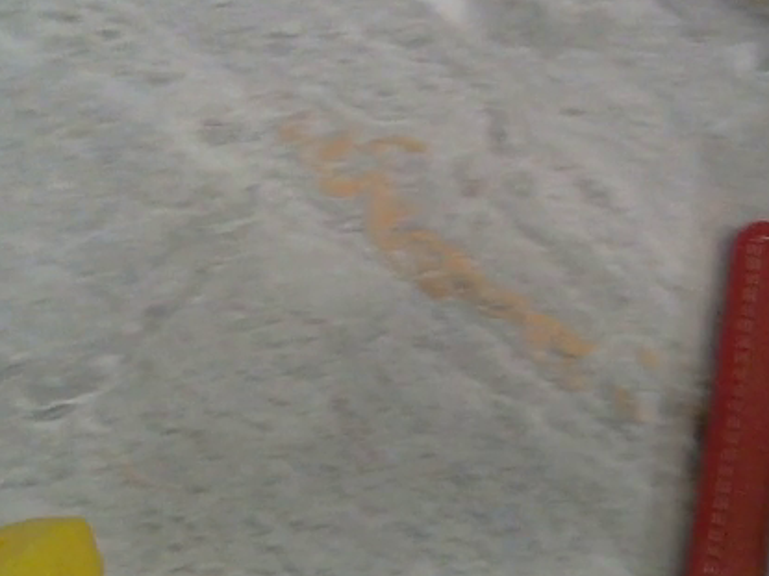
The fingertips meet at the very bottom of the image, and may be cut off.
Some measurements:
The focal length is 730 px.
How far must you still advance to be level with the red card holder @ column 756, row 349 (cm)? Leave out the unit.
5.2

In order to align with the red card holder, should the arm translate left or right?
right

